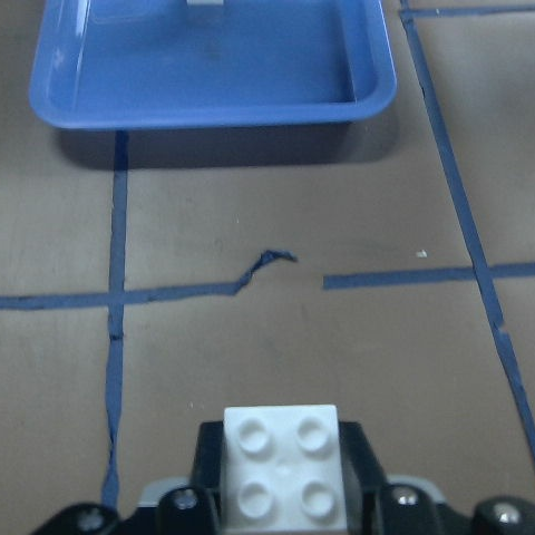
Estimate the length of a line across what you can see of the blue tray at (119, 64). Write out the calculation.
Real size ≈ 26.2 cm
Edge pixels: (35, 64), (391, 64)
Size in the image = 391 - 35 = 356 px
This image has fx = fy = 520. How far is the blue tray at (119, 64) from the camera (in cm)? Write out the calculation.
Distance = focal length * real size / size in the image = 520 * 26.2 / 356 = 38.3 cm
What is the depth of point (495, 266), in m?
0.340
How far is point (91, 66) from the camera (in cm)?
42.2
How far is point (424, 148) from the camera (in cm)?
38.2
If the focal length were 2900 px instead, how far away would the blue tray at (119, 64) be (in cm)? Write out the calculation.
Distance = focal length * real size / size in the image = 2900 * 26.2 / 356 = 213.4 cm
